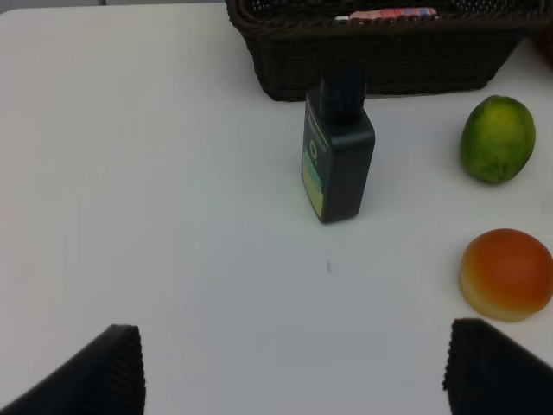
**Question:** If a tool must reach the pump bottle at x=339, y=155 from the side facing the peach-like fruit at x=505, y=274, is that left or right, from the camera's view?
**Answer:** Right.

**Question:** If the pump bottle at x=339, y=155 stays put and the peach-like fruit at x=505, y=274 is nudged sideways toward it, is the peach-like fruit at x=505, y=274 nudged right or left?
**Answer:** Left.

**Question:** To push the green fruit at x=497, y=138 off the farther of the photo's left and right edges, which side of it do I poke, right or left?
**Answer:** Right.

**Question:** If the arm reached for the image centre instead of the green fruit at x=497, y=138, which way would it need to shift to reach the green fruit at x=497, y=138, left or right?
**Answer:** Right.

